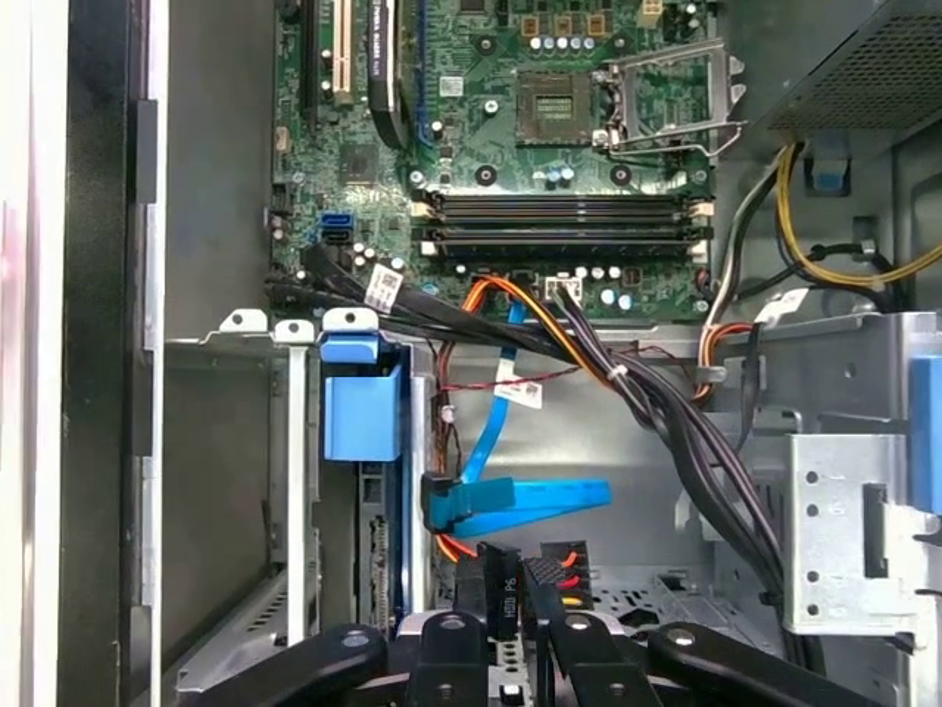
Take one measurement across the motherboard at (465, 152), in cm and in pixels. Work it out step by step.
Physical size ≈ 24.1 cm
Endpoints: (275, 144), (710, 164)
Size in the image = √((710 − 275)² + (164 − 144)²) = 435 px
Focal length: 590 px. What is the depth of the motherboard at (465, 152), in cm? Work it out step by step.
Distance from the camera = focal length × physical size / size in the image = 590 × 24.1 / 435 = 32.7 cm
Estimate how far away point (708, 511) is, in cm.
21.5
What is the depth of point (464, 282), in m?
0.321
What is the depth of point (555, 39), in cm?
32.4
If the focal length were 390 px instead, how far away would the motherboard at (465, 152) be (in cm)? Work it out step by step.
Distance from the camera = focal length × physical size / size in the image = 390 × 24.1 / 435 = 21.6 cm
